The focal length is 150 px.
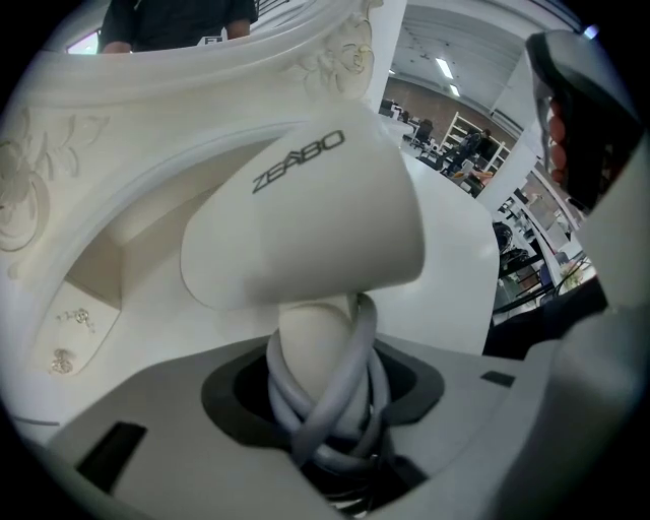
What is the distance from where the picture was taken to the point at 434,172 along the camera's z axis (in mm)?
340

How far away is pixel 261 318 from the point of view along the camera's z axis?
11.0 cm

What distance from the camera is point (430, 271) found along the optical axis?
0.495ft

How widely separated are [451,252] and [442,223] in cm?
5.8

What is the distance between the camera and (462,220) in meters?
0.22

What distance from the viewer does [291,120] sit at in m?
0.11

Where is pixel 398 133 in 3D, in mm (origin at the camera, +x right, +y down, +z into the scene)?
(134, -229, 217)

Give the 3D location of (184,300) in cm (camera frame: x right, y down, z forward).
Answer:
(-12.3, 3.6, 10.4)

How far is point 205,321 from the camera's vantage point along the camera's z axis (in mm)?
100

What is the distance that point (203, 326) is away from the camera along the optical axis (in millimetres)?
97

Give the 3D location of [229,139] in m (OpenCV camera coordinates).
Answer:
(-0.072, -0.089, 0.086)

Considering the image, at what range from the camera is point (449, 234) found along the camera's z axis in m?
0.19

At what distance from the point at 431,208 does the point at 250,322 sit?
0.975 feet

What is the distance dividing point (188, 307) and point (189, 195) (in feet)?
0.54

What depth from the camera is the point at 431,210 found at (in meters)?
0.22
